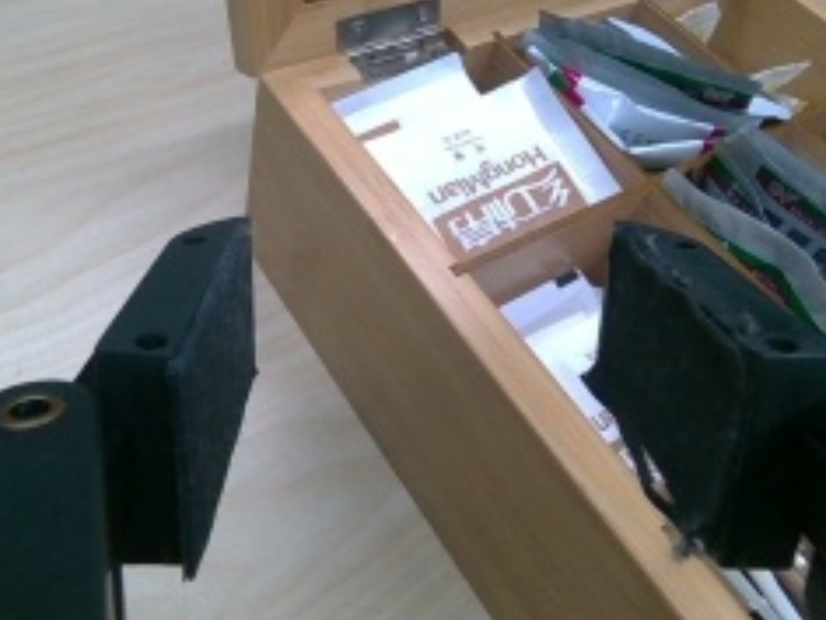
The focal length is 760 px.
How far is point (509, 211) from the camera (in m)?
0.21
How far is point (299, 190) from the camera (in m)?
0.21
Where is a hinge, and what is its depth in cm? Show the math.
Pixel: (390, 40)
Opposite edges: (384, 8), (401, 72)
Apparent size = √((401 - 384)² + (72 - 8)²) = 66 px
Real size ≈ 2.0 cm
Distance = focal length × real size / apparent size = 760 × 2.0 / 66 = 23.0 cm
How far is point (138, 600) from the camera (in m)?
0.19
